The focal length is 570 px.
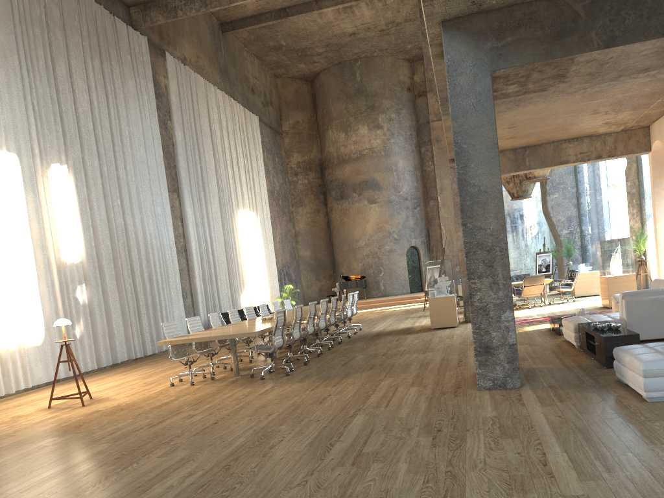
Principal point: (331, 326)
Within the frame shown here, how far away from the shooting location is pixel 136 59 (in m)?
15.2

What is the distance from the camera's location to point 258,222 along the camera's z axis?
75.5 feet

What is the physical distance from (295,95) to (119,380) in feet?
71.1

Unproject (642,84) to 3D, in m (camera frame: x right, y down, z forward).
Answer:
(4.92, -3.82, 9.01)

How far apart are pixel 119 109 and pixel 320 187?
15847 millimetres

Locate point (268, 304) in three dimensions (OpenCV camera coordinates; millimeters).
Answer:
(-2357, -798, 21025)

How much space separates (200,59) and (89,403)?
49.8 feet

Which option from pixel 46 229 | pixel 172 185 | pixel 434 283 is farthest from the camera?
pixel 434 283

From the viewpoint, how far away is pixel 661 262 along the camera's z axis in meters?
12.5

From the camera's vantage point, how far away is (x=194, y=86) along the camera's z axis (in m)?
18.4

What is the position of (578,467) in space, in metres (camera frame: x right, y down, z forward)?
(1.55, 0.89, 3.58)

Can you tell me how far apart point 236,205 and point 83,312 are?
9.82 meters

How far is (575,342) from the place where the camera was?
8051 mm

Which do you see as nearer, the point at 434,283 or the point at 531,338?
the point at 531,338

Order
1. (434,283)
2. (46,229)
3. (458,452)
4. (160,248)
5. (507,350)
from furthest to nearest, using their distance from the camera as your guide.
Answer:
1. (434,283)
2. (160,248)
3. (46,229)
4. (507,350)
5. (458,452)

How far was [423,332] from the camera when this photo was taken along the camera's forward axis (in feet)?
41.0

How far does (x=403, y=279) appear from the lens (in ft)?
90.1

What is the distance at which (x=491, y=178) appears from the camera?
5.87 m

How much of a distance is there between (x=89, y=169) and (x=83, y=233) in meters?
1.54

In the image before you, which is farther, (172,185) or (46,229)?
(172,185)

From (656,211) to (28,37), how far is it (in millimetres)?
13575

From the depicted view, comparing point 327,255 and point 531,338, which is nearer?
point 531,338

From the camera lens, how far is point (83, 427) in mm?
6678
